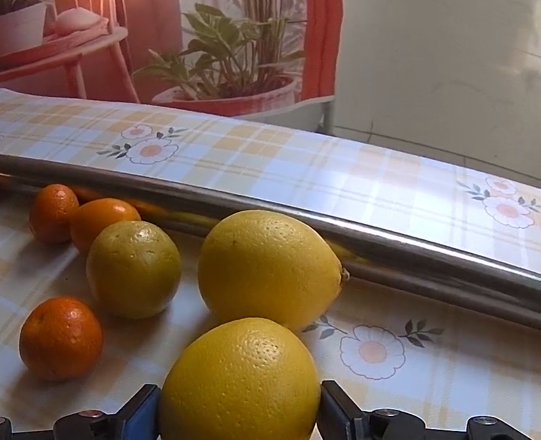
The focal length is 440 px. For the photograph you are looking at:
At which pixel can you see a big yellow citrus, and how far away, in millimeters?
[240,402], 111 millimeters

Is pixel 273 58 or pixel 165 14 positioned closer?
pixel 165 14

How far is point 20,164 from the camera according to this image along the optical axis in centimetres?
28.3

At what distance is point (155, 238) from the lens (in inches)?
7.94

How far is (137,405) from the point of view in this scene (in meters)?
0.109

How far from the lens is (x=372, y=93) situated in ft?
4.183

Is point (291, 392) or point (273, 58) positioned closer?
point (291, 392)

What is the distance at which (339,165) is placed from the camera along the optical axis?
32.8cm

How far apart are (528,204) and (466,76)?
100.9cm

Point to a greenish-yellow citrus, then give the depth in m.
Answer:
(132, 268), 0.193 m

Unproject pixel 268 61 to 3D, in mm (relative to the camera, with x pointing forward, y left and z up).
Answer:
(986, -1, 365)

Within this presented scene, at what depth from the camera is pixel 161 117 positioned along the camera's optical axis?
397mm

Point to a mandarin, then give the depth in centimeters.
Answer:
(60, 337), 16.9 centimeters

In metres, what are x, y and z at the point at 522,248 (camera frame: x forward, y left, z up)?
(0.260, -0.164, -0.013)

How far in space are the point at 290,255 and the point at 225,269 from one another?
2.7 centimetres

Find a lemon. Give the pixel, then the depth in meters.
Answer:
(270, 270), 0.179 meters

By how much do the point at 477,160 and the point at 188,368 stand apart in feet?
4.461

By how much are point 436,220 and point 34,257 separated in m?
0.253

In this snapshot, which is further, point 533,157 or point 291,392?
point 533,157

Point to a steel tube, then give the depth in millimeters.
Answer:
(381, 246), 218 millimeters

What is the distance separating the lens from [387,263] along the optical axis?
0.218 metres

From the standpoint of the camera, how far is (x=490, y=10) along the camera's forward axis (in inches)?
39.89
